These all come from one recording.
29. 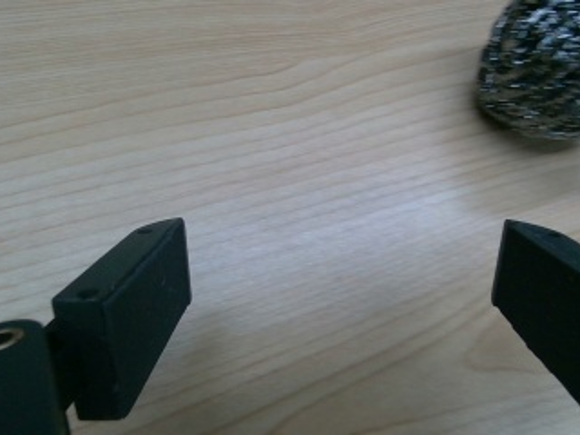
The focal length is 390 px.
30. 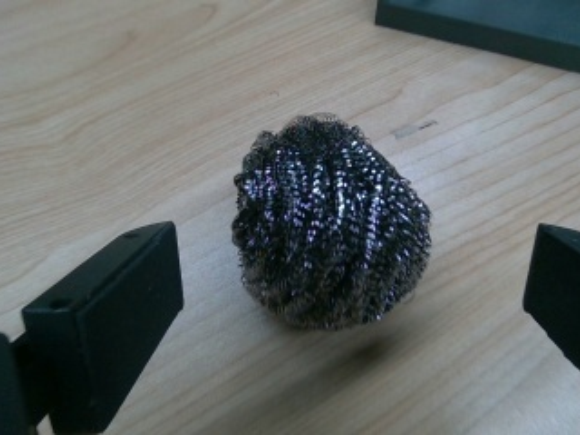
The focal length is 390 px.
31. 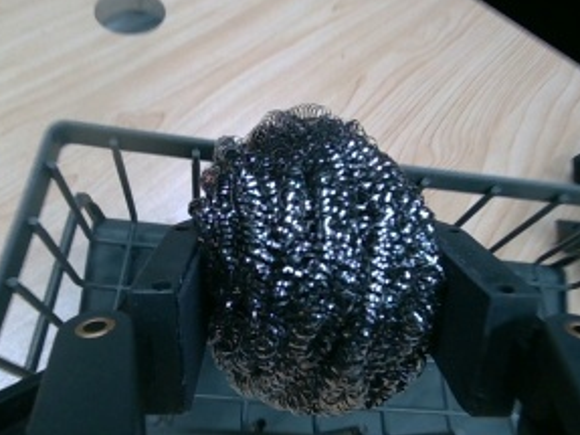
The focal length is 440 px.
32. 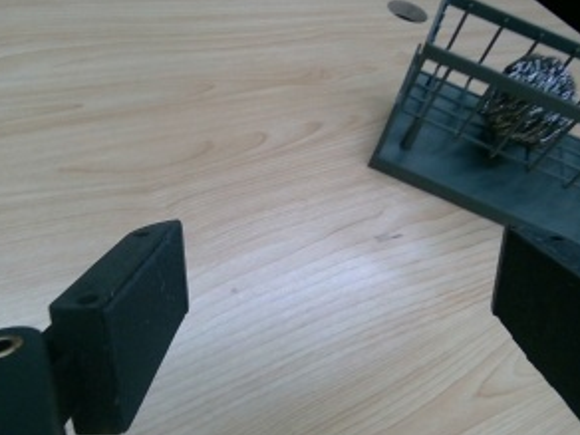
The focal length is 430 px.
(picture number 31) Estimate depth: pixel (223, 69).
approximately 0.304 m

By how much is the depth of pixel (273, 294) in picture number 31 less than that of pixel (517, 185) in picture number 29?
0.069 m

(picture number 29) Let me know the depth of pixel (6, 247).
approximately 0.124 m

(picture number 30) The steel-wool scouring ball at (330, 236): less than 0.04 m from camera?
no

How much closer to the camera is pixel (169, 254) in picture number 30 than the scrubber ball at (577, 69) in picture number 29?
0.030 m

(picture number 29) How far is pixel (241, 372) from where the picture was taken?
approximately 0.110 m

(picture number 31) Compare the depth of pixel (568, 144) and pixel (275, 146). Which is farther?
pixel (568, 144)

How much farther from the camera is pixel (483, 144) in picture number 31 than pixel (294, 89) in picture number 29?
0.152 m

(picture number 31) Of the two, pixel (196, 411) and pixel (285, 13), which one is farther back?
pixel (285, 13)

